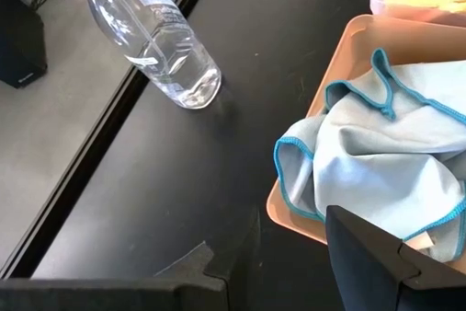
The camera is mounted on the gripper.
Project the fingertip-to-tan basket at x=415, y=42 vector onto the approach axis: how long is it (inches)? Reply in plain English.

Roughly 10in ahead of the tips.

Is the tan basket left or right of the gripper, and by how much (inches)? Reply in plain English.

Just about 6in right.

Teleop check — nudging the hand 2in forward, would it still be short of the soft blue-grey towel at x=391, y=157?

Yes.

Side offset from my fingertips to the soft blue-grey towel (inches)? Reply in plain English.

I'd say 4in right.

